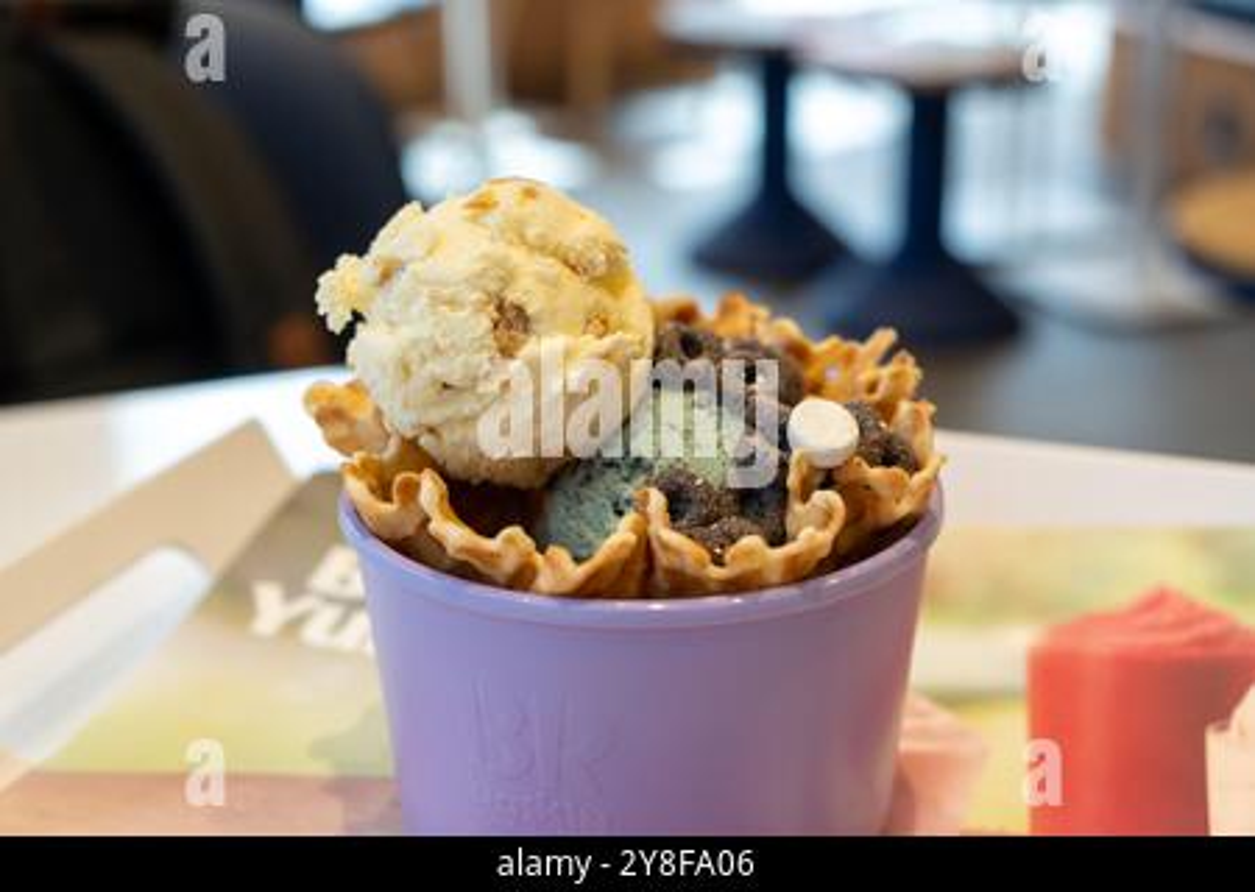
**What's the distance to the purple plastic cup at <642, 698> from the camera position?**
46.5 centimetres

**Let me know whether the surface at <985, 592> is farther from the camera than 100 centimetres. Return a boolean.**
false

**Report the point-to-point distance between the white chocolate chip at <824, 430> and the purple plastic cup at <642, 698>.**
5.9 centimetres

